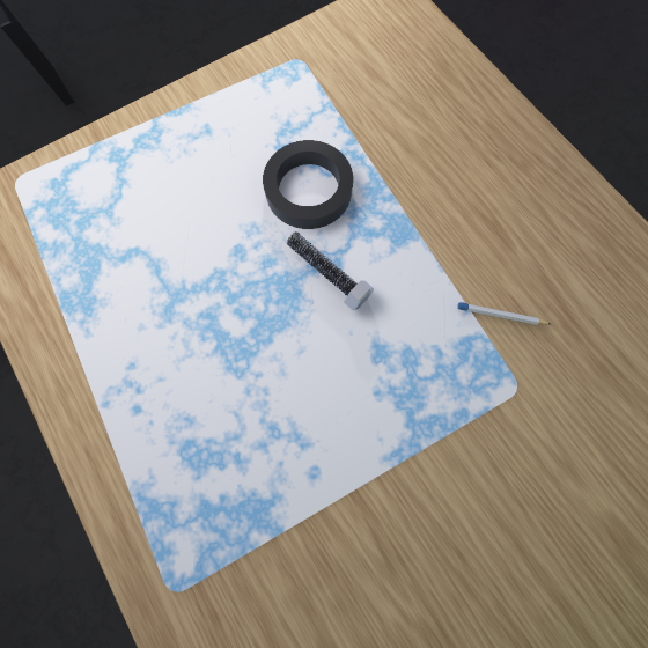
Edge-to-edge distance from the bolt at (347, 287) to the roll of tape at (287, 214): 1.4 cm
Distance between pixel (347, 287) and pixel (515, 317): 19.3 cm
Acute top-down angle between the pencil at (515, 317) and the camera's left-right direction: 12 deg
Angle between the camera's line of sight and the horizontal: 76 deg
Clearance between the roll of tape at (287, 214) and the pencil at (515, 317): 17.7 cm
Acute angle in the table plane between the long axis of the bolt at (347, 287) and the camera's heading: 47 deg
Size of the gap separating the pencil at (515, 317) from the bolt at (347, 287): 10.0 cm
